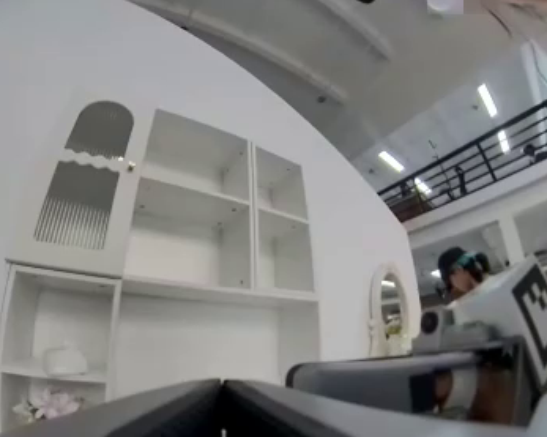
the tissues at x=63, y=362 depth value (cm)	33
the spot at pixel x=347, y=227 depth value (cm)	172
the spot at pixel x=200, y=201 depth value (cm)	82
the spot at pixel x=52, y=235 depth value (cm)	42
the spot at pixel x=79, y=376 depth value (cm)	34
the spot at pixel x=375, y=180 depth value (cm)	645
